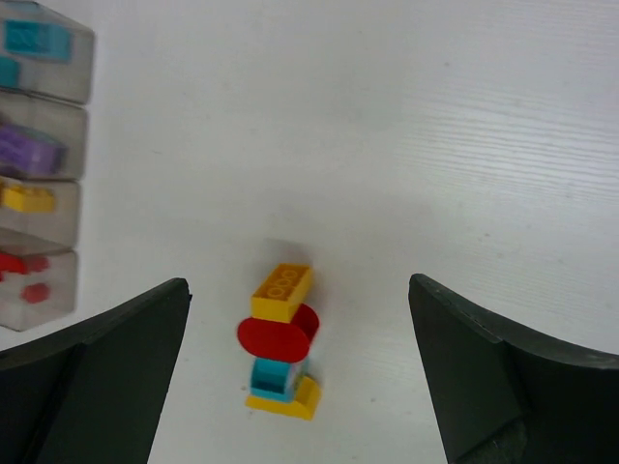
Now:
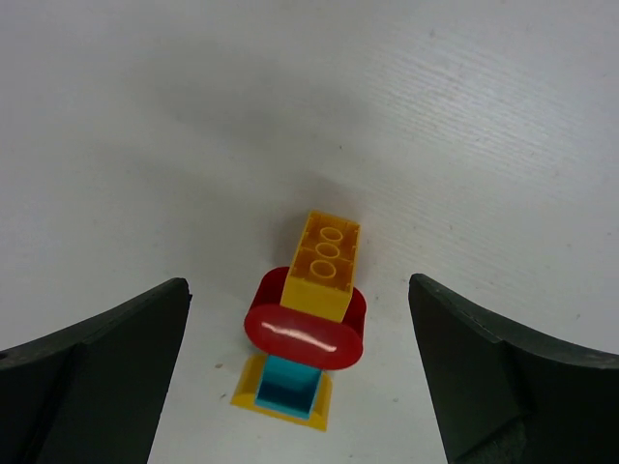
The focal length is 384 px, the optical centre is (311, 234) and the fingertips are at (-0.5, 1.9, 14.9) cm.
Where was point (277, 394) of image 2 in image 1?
[264, 385]
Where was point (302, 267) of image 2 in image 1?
[262, 292]
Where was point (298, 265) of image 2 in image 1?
[260, 291]
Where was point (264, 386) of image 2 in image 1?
[258, 381]
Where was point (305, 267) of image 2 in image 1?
[264, 292]
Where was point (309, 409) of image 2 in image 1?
[285, 393]
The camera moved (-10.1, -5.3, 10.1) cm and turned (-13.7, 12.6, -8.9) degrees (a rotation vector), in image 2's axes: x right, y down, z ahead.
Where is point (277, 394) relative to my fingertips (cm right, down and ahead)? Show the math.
In image 1: (264, 385)
Lens distortion: small
Corrected for the turn = (264, 385) rotated by (13.7, -12.6, 8.9) degrees = (164, 276)
Parallax in y = 276 − 394 = -118 px
Pixels from centre = 276 − 234 = 42 px
Depth = (focal length × move down − pixels from centre × move ahead) / parallax = (384 × (-5.3) − 42 × 10.1) / (-118) = (-2035.2 − 424.2) / (-118) = -2459.4 / (-118) = 20.8 cm
Right of the camera = (x − centre x) × depth / focal length = (277 − 311) × 20.8 / 384 = -1.8 cm
Down from the camera = (y − centre y) × depth / focal length = (394 − 234) × 20.8 / 384 = 8.7 cm
From the fingertips = (right, down, depth) − fingertips = (-1.8, 8.7, 20.8) − (-0.5, 1.9, 14.9) = (-1.3, 6.8, 5.9) cm
Is that point where the fingertips would close? no
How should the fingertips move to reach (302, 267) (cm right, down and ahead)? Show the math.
In image 1: (262, 292)
Lens distortion: small
Corrected for the turn = (262, 292) rotated by (13.7, -12.6, 8.9) degrees = (171, 185)
Parallax in x = 171 − 302 = -131 px
Pixels from centre = 171 − 311 = -140 px
Depth = (focal length × move right − pixels from centre × move ahead) / parallax = (384 × (-10.1) − (-140) × 10.1) / (-131) = (-3878.4 − (-1414)) / (-131) = -2464.4 / (-131) = 18.8 cm
Right of the camera = (x − centre x) × depth / focal length = (302 − 311) × 18.8 / 384 = -0.4 cm
Down from the camera = (y − centre y) × depth / focal length = (267 − 234) × 18.8 / 384 = 1.6 cm
From the fingertips = (right, down, depth) − fingertips = (-0.4, 1.6, 18.8) − (-0.5, 1.9, 14.9) = (0.1, -0.3, 3.9) cm
Is that point where the fingertips would close? no
